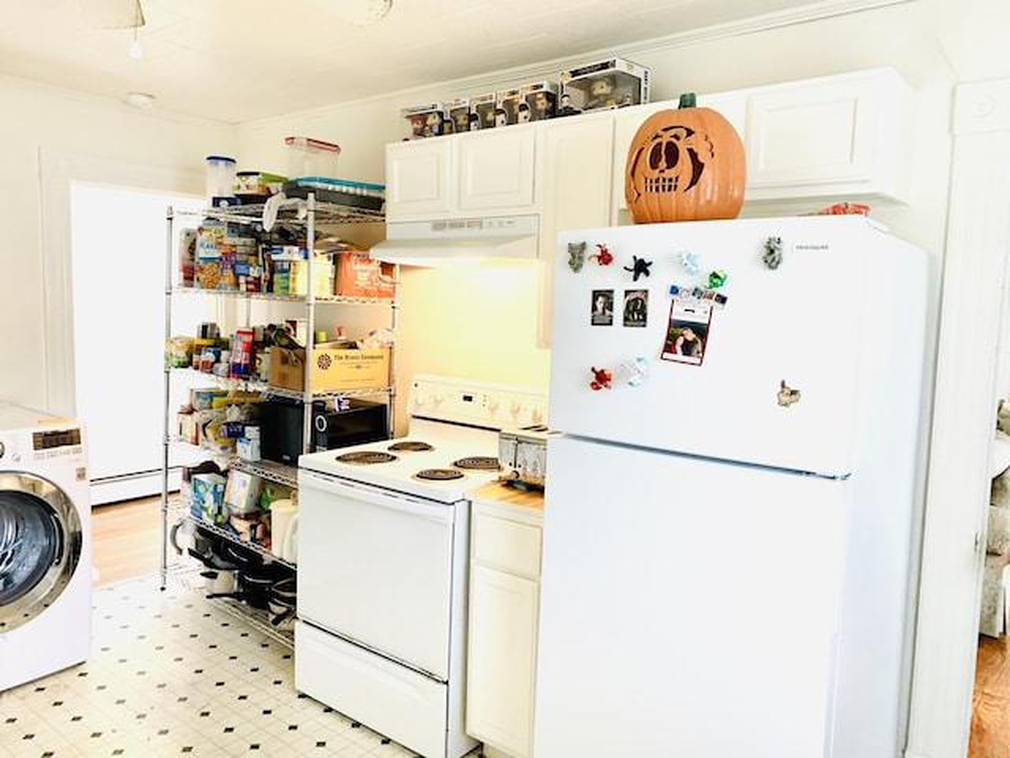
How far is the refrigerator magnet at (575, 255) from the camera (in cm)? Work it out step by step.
Endpoints: (577, 242), (574, 272)
Real span ≈ 7.5 cm
Span in the image = √((577 - 574)² + (272 - 242)²) = 30 px
Focal length ≈ 770 px
Depth = focal length × real span / span in the image = 770 × 7.5 / 30 = 192.5 cm
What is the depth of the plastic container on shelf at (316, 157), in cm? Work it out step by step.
Endpoints: (286, 151), (341, 151)
Real span ≈ 23.5 cm
Span in the image = 341 - 286 = 55 px
Depth = focal length × real span / span in the image = 770 × 23.5 / 55 = 329.0 cm
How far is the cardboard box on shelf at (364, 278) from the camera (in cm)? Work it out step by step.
Endpoints: (334, 275), (394, 275)
Real span ≈ 25.1 cm
Span in the image = 394 - 334 = 60 px
Depth = focal length × real span / span in the image = 770 × 25.1 / 60 = 322.1 cm
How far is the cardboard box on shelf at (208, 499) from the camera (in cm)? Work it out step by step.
Endpoints: (214, 473), (214, 525)
Real span ≈ 23.2 cm
Span in the image = 525 - 473 = 52 px
Depth = focal length × real span / span in the image = 770 × 23.2 / 52 = 343.5 cm
